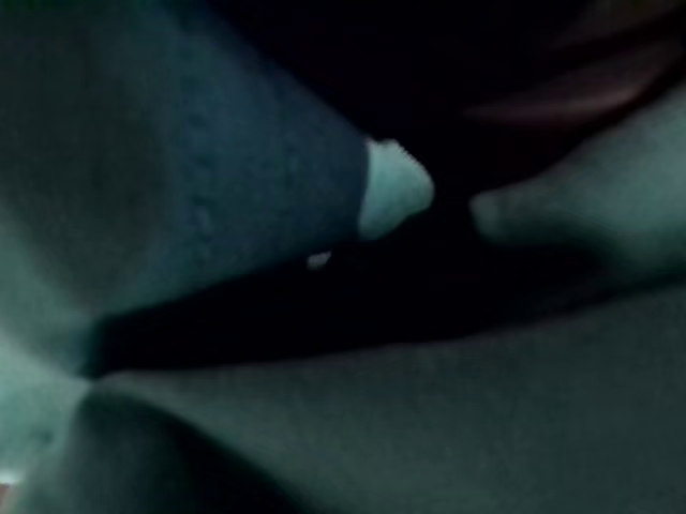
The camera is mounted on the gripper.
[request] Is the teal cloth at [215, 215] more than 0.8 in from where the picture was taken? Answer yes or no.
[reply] Yes
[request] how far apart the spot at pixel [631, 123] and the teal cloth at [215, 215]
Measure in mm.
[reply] 62 mm
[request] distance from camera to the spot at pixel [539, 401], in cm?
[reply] 4.1 cm
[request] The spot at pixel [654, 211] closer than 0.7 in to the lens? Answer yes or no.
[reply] No
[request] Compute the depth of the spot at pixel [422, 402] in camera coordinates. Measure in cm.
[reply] 4.4 cm
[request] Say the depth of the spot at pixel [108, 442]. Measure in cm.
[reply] 4.4 cm
